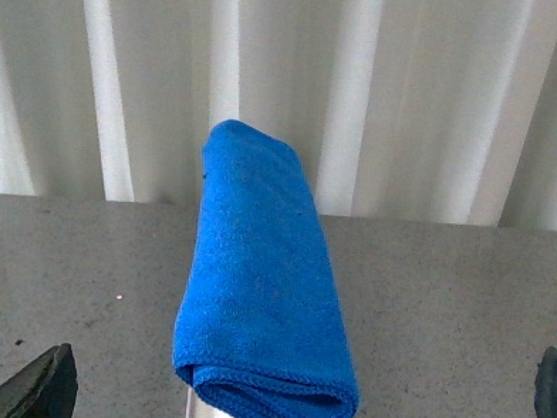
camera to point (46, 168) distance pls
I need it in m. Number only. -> 0.736
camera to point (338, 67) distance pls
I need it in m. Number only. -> 0.660
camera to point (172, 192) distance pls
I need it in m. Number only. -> 0.765
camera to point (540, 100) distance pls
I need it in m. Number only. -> 0.690
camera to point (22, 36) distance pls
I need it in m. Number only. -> 0.651
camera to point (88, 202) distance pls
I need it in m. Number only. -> 0.744
